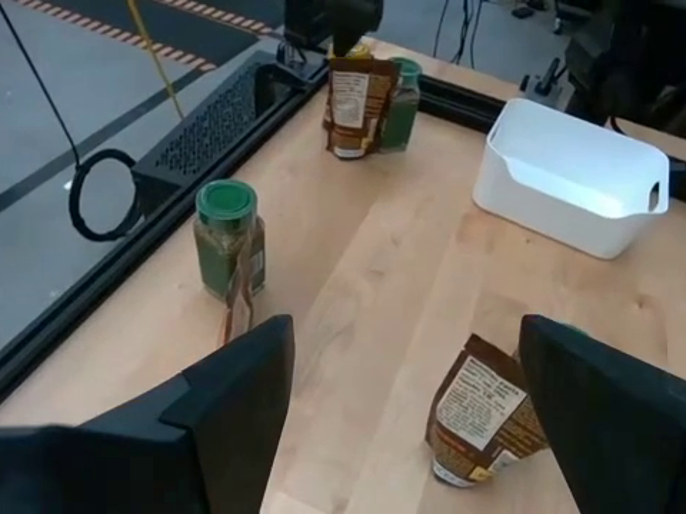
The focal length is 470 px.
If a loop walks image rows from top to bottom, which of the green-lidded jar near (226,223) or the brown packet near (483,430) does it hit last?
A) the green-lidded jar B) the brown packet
B
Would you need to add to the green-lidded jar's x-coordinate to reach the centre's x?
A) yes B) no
A
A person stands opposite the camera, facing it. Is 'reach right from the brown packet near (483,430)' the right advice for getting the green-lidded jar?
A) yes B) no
A
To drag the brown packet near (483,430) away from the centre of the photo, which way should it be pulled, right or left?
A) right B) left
A
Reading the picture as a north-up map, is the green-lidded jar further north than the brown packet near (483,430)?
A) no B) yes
B
